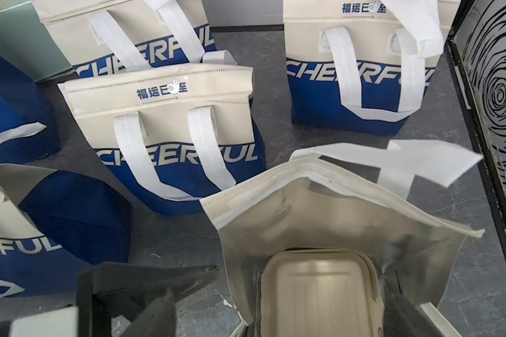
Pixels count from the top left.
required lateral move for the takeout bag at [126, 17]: left
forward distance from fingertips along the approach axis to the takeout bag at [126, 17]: 36 centimeters
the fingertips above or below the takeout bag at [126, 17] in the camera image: below
